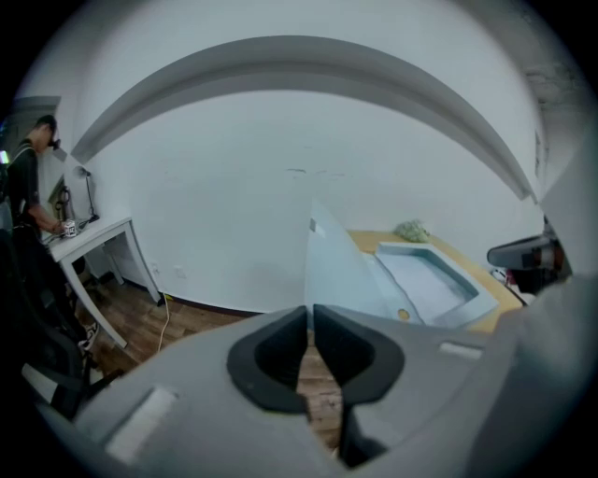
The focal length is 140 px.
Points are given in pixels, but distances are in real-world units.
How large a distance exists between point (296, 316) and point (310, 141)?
2.084ft

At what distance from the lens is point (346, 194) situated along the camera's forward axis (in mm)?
612

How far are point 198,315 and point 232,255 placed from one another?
40.45 inches

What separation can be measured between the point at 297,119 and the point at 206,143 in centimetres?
42.8

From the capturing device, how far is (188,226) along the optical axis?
0.665 meters

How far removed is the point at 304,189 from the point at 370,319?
59.1 cm

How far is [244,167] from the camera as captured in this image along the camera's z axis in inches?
22.16

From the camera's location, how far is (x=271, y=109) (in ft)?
1.539

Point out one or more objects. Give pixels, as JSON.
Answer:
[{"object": "lid", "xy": [335, 275]}]

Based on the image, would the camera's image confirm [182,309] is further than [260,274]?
Yes

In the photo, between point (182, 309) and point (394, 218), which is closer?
point (394, 218)

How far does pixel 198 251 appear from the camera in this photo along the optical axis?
728 mm

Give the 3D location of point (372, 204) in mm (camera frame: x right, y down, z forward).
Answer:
(337, -158, 628)

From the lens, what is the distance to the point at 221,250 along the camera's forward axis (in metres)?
0.724

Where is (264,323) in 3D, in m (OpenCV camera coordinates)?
(-0.023, 0.053, 0.078)

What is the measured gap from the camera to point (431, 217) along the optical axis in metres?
0.650

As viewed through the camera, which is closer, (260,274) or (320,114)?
(320,114)

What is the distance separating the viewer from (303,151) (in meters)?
0.543
